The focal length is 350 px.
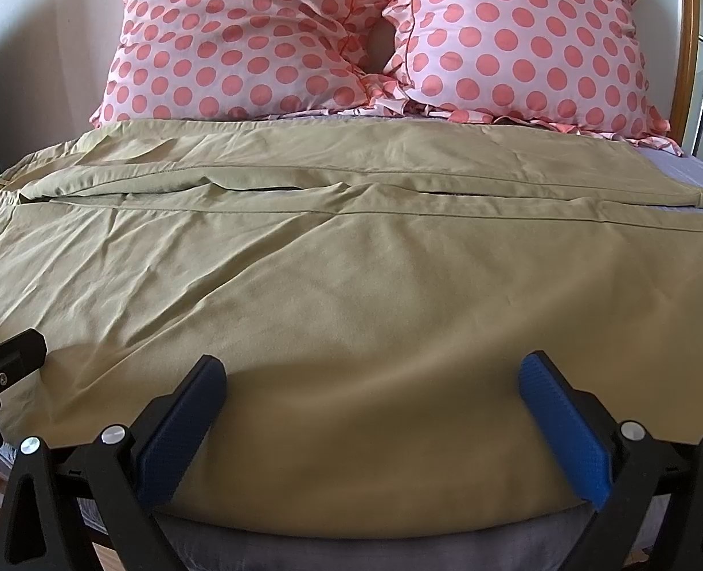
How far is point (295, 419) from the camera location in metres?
0.106

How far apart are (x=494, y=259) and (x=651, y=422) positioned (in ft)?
0.349

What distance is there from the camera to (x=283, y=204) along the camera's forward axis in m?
0.210

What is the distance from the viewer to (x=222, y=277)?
16.2cm

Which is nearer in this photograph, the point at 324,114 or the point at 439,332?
the point at 439,332

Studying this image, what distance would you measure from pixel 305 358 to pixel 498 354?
0.069 metres

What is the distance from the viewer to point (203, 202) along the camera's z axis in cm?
22.0

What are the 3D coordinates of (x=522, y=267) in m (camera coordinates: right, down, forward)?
(0.082, -0.008, 0.156)

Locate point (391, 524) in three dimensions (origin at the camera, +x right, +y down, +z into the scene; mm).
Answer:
(10, 65, 80)

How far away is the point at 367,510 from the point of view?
0.273 ft

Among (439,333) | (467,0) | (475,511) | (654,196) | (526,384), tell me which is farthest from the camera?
(467,0)

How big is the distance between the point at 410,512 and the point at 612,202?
0.246 metres

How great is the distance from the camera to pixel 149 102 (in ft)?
1.243

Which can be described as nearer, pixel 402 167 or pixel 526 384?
pixel 526 384

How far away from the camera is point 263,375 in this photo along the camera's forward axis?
120mm

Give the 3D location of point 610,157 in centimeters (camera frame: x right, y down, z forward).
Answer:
(27.8, -13.3, 28.7)

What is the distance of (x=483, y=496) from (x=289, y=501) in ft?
0.178

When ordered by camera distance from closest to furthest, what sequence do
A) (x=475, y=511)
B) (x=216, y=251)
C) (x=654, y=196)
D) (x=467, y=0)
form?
(x=475, y=511)
(x=216, y=251)
(x=654, y=196)
(x=467, y=0)

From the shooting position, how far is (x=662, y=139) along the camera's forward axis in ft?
1.140

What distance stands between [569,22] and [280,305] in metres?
0.463

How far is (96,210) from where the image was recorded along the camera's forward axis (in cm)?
23.3

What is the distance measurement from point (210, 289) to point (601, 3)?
0.561 m

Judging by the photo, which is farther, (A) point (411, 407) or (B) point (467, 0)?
(B) point (467, 0)
